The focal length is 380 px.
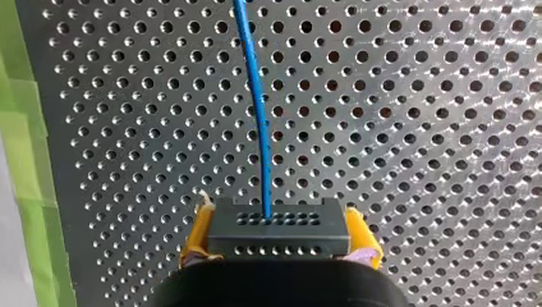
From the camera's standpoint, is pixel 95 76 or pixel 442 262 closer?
pixel 95 76

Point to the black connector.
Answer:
(279, 243)

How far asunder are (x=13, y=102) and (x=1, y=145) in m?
0.043

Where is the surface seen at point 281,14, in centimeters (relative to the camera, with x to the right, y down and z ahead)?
(0.6, -10.4, 26.8)

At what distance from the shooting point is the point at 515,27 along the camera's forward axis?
10.15 inches

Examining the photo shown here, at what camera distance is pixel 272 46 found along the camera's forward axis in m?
0.277

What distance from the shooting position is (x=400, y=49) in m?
0.269

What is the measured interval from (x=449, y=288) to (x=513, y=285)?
2.09 inches

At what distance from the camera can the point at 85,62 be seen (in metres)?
0.296

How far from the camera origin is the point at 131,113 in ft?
1.011

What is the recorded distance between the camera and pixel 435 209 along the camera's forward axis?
313 mm

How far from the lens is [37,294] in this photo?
1.299ft

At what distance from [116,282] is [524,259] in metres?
0.369

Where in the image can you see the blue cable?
(258, 109)

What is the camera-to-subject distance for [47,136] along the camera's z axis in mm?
324

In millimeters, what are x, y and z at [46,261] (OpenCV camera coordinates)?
(-220, 95, 377)

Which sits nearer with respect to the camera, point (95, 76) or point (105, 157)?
point (95, 76)

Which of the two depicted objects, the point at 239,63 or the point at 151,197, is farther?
the point at 151,197

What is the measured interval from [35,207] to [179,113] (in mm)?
170
